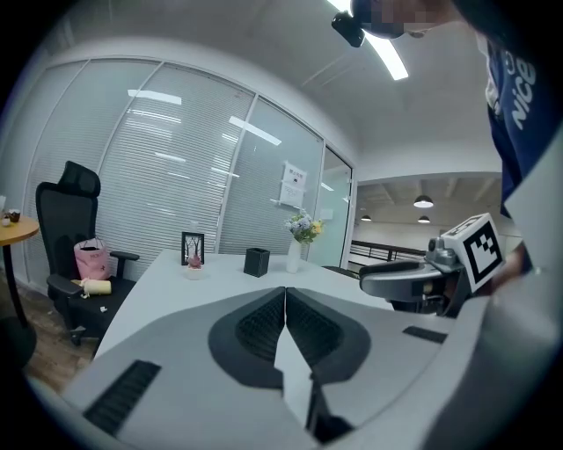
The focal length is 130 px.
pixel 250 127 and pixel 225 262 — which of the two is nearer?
pixel 225 262

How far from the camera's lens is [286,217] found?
141.2cm

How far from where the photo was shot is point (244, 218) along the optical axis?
3.774 feet

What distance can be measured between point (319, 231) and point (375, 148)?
101.22 inches

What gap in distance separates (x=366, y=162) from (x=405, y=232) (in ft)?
10.02

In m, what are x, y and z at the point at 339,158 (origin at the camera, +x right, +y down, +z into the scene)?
(0.962, -1.129, 2.029)

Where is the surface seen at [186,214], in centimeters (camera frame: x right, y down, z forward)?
(-73.3, -8.1, 86.9)

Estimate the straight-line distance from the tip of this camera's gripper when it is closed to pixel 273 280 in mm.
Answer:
495

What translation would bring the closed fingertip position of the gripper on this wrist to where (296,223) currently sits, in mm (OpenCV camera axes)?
(59, -59, 549)

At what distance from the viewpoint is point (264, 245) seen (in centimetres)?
127.9

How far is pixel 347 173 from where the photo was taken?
2.23m

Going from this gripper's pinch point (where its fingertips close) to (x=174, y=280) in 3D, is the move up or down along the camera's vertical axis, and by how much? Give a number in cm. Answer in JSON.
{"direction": "down", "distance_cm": 13.9}

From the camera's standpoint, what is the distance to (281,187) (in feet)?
4.41

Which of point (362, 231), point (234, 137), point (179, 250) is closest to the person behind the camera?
point (179, 250)

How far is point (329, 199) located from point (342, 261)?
3.716 ft

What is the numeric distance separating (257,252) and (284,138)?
52.16 inches

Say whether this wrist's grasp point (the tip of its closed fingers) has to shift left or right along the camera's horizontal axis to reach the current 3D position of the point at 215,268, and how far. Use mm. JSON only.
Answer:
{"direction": "left", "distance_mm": 326}

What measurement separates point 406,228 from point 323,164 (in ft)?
13.13

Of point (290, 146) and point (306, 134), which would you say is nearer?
point (290, 146)

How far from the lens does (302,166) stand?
4.901ft

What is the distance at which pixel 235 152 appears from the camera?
3.408 ft

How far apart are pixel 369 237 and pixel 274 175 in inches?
183.67

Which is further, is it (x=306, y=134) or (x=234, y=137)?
(x=306, y=134)

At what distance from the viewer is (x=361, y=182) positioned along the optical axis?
2267mm

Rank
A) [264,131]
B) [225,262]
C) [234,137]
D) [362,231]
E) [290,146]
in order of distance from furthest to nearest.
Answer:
[362,231], [290,146], [264,131], [234,137], [225,262]

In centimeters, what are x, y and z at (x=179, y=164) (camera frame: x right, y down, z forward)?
(-78.1, -45.4, 80.4)

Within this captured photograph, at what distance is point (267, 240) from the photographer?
130.0 cm
